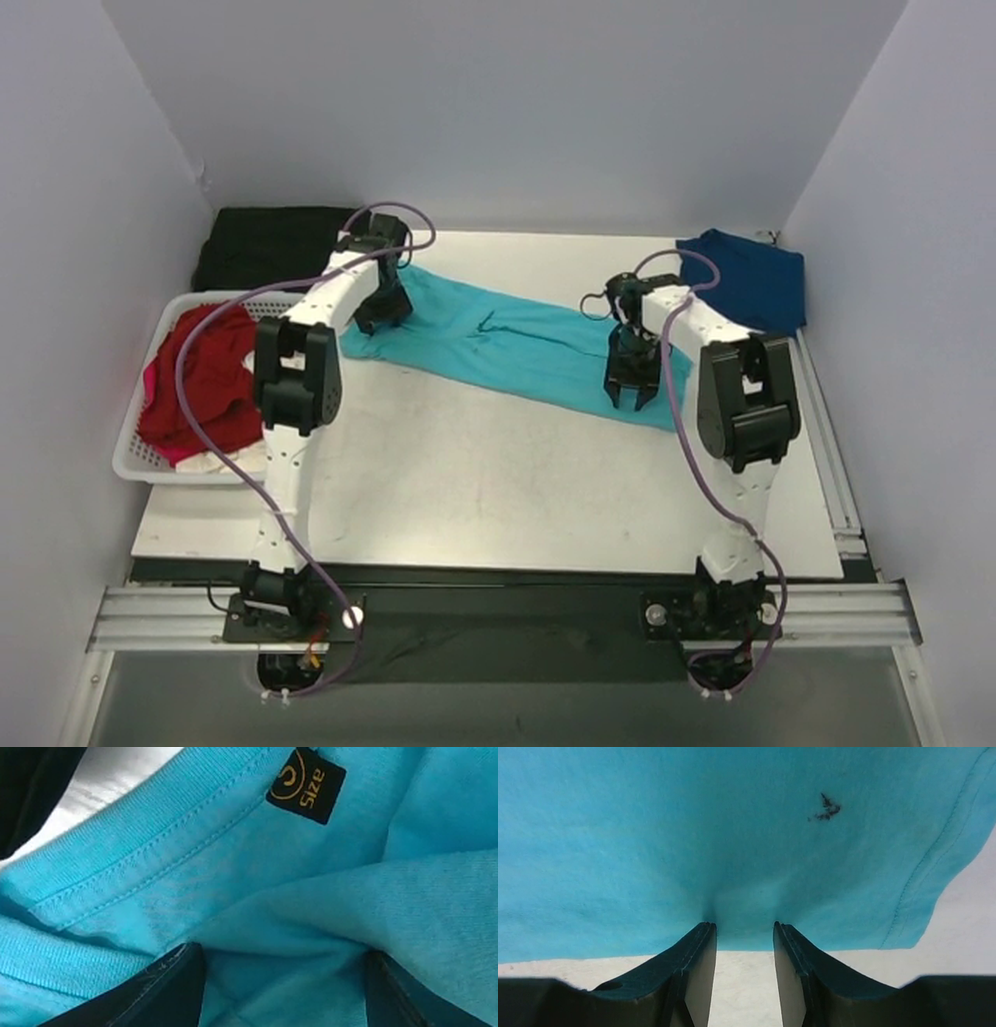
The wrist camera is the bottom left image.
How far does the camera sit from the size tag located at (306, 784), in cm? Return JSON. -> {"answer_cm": 13.1}
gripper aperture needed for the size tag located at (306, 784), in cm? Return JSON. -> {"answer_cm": 1.5}
